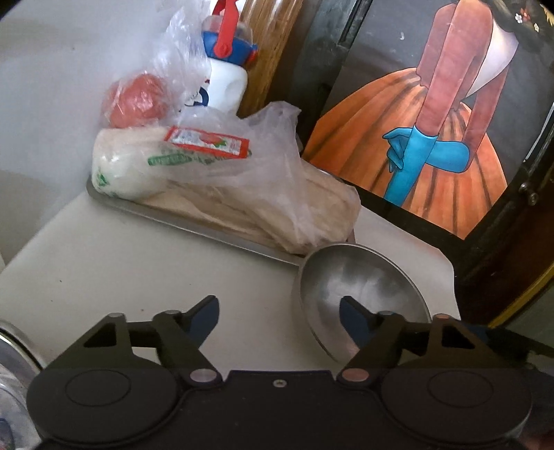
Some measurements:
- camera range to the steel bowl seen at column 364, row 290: 215 mm
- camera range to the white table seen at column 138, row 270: 188 mm
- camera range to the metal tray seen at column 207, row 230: 232 mm
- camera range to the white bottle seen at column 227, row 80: 254 mm
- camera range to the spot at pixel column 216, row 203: 231 mm
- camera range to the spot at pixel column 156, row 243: 214 mm
